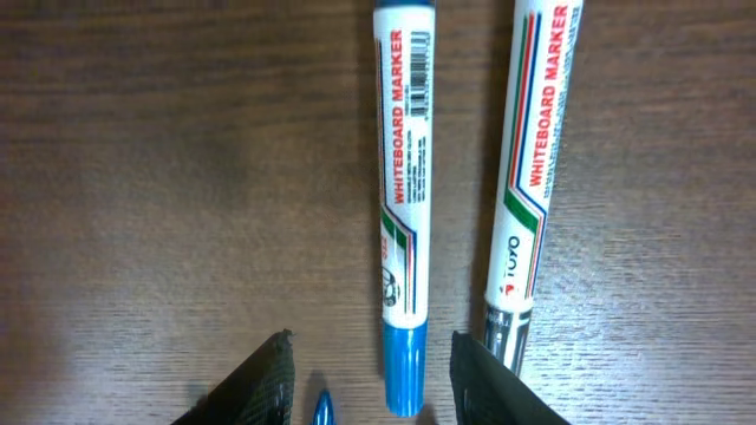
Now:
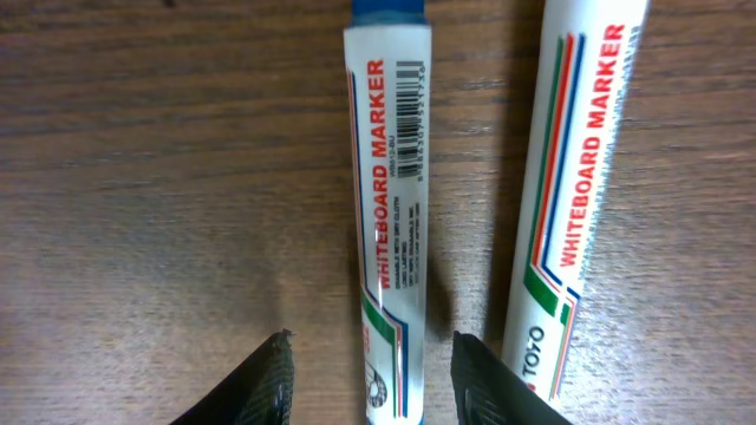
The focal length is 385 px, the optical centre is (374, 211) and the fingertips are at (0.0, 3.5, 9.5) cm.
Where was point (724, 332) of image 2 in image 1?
[664, 254]
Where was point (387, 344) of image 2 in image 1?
[400, 249]
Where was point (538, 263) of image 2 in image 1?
[513, 185]
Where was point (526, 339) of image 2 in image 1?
[506, 247]
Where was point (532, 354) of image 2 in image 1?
[511, 259]
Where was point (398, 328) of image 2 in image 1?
[409, 236]
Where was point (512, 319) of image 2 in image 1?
[496, 233]
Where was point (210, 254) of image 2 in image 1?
[263, 186]
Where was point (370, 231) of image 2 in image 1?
[389, 157]
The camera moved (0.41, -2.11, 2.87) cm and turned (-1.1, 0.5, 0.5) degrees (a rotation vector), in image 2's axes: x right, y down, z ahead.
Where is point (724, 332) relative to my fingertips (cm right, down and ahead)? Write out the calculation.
In image 1: (664, 254)
Lens distortion: small
With the camera's turn undone = (664, 254) rotated by (1.1, -0.5, -0.5) degrees = (659, 244)
Shift in y = 244 - 332 = -88 px
Pixels from centre = 244 - 211 = 33 px
Depth = (focal length · move down - pixels from centre · move ahead) / shift = (385 · (-2.11) - 33 · 2.87) / (-88) = (-812.35 - 94.71) / (-88) = -907.06 / (-88) = 10.3 cm
Right of the camera ≈ 9.5 cm
Down from the camera ≈ 3.3 cm
From the fingertips = (right, down, depth) - fingertips = (9.5, 3.3, 10.3) - (0.0, 3.5, 9.5) = (9.5, -0.2, 0.8) cm
Would the fingertips close on that exact spot? no
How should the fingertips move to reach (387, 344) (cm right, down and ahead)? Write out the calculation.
In image 1: (400, 249)
Lens distortion: small
With the camera's turn undone = (400, 249) rotated by (1.1, -0.5, -0.5) degrees = (397, 241)
Shift in y = 241 - 344 = -103 px
Pixels from centre = 241 - 211 = 30 px
Depth = (focal length · move down - pixels from centre · move ahead) / shift = (385 · (-2.11) - 30 · 2.87) / (-103) = (-812.35 - 86.1) / (-103) = -898.45 / (-103) = 8.7 cm
Right of the camera = (x - centre x) · depth / focal length = (387 - 374) · 8.7 / 385 = 0.3 cm
Down from the camera = (y - centre y) · depth / focal length = (344 - 211) · 8.7 / 385 = 3.0 cm
From the fingertips = (right, down, depth) - fingertips = (0.3, 3.0, 8.7) - (0.0, 3.5, 9.5) = (0.3, -0.5, -0.8) cm
Would the fingertips close on that exact spot? yes
